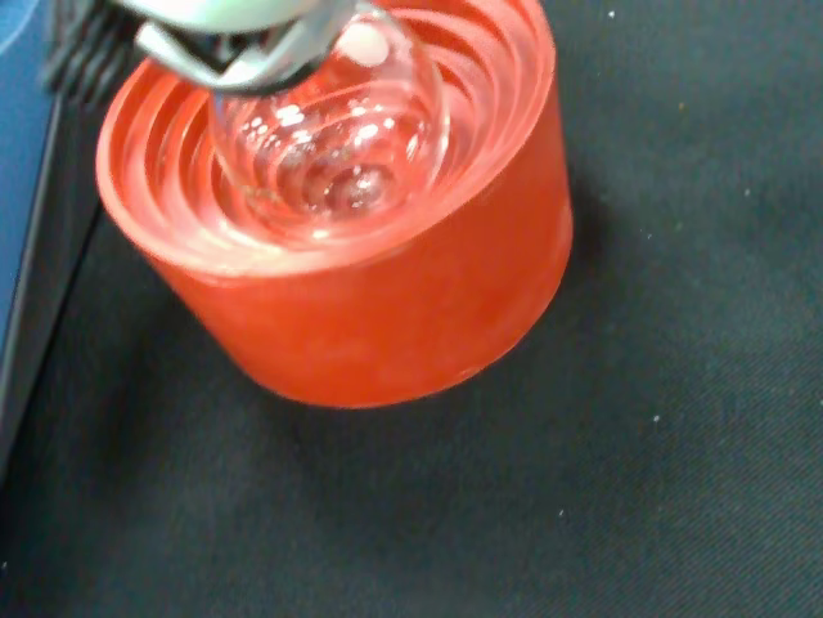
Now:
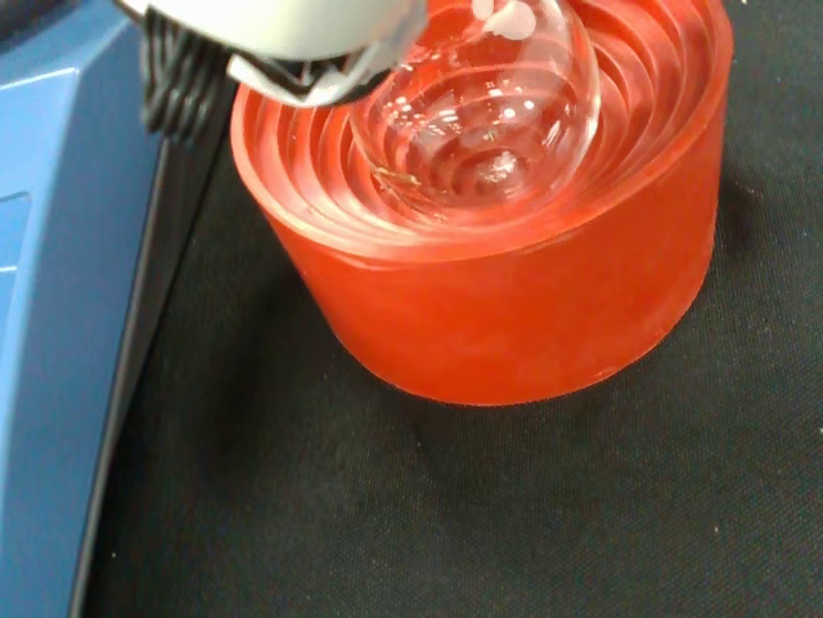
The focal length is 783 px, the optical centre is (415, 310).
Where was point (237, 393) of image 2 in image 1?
[125, 404]
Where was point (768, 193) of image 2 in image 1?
[620, 200]
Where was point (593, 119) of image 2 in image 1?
[444, 131]
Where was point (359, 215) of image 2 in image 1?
[224, 235]
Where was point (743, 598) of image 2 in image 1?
[581, 574]
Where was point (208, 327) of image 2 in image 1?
[99, 341]
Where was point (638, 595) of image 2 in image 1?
[488, 576]
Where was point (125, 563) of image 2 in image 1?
[15, 572]
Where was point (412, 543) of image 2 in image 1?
[286, 540]
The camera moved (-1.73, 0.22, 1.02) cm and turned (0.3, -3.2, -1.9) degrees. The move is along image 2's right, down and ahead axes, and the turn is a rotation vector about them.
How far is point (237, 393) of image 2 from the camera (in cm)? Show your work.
Match in image 1: (125, 404)
Lens distortion: small
Corrected for the turn = (125, 404) rotated by (-0.3, 3.2, 1.9) degrees = (171, 398)
Shift in x = 171 − 237 = -66 px
Pixels from centre = 171 − 415 = -244 px
Depth = (focal length × move right − pixels from centre × move ahead) ÷ shift = (783 × (-1.73) − (-244) × 1.02) ÷ (-66) = (-1354.59 − (-248.88)) ÷ (-66) = -1105.71 ÷ (-66) = 16.8 cm
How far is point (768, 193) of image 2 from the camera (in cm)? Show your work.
Match in image 1: (620, 200)
Lens distortion: small
Corrected for the turn = (620, 200) rotated by (-0.3, 3.2, 1.9) degrees = (671, 210)
Shift in x = 671 − 768 = -97 px
Pixels from centre = 671 − 415 = 256 px
Depth = (focal length × move right − pixels from centre × move ahead) ÷ shift = (783 × (-1.73) − 256 × 1.02) ÷ (-97) = (-1354.59 − 261.12) ÷ (-97) = -1615.71 ÷ (-97) = 16.7 cm
